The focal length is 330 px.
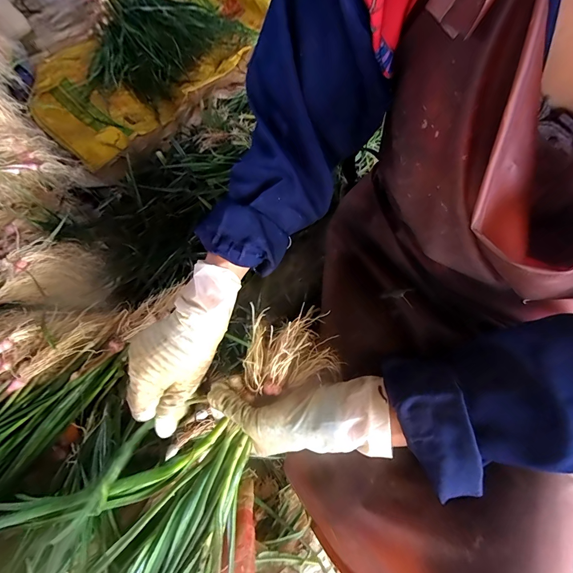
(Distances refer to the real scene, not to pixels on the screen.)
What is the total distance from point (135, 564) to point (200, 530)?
7.3cm

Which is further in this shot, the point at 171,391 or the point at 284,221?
the point at 284,221

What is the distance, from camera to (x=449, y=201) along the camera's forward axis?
225mm

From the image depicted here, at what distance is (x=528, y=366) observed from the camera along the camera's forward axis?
25.0 cm

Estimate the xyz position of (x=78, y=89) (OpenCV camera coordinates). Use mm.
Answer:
(-631, -599, 1074)

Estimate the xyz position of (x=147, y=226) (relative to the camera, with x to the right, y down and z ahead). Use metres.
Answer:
(-0.286, -0.124, 0.716)

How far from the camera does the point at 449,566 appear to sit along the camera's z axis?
0.778ft

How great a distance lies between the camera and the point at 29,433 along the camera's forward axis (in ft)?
1.44

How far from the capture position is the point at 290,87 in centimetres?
28.3

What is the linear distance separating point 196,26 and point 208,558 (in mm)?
1359

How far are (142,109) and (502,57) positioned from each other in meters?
1.11

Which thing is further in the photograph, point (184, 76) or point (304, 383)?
point (184, 76)

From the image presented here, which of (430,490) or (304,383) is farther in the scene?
(304,383)

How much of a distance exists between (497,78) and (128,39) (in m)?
1.27

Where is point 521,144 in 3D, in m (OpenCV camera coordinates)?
(0.119, -0.071, 0.164)

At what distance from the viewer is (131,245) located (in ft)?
2.40

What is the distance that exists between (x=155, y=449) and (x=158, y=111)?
0.95m

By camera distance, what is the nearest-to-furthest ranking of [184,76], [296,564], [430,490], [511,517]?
[511,517]
[430,490]
[296,564]
[184,76]

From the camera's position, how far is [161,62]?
1029 mm

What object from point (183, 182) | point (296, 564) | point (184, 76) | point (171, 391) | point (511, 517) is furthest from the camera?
point (184, 76)

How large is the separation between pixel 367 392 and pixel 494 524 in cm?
13.6

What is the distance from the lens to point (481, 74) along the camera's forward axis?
6.62 inches

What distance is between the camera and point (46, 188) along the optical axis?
2.536 feet
